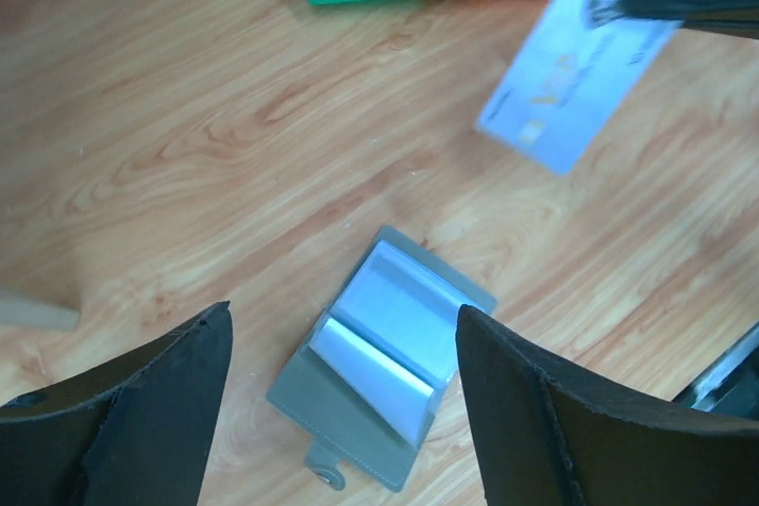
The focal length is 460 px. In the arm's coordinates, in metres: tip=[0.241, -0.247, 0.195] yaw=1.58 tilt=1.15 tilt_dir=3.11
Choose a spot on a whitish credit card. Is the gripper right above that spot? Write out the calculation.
Whitish credit card: pixel (582, 63)
Where the gripper would land: (321, 346)
Offset right in the image: about 0.114 m
Offset up in the image: about 0.124 m
Image right, in the arm's axes = (cos(yaw), sin(yaw)) = (cos(1.58), sin(1.58)) = (-0.009, 1.000)
Image up, in the arm's axes = (-sin(yaw), cos(yaw)) = (-1.000, -0.009)
Move = offset right * image right + offset up * image up = 0.114 * (-0.009, 1.000) + 0.124 * (-1.000, -0.009) = (-0.125, 0.113) m
New position = tip + move = (0.241, -0.247) + (-0.125, 0.113) = (0.116, -0.134) m
Distance to move = sqrt((-0.125)^2 + 0.113^2) = 0.169 m
Lined up (within 0.02 m)? 0.169 >= 0.02, so no
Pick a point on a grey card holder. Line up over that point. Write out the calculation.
Grey card holder: pixel (359, 387)
Where the gripper would land: (321, 346)
Offset right in the image: about 0.026 m
Offset up in the image: about -0.026 m
Image right, in the arm's axes = (cos(yaw), sin(yaw)) = (cos(1.58), sin(1.58)) = (-0.009, 1.000)
Image up, in the arm's axes = (-sin(yaw), cos(yaw)) = (-1.000, -0.009)
Move = offset right * image right + offset up * image up = 0.026 * (-0.009, 1.000) + (-0.026) * (-1.000, -0.009) = (0.026, 0.026) m
New position = tip + move = (0.241, -0.247) + (0.026, 0.026) = (0.267, -0.221) m
Distance to move = sqrt(0.026^2 + 0.026^2) = 0.037 m
Lined up already (within 0.02 m)? 0.037 >= 0.02, so no
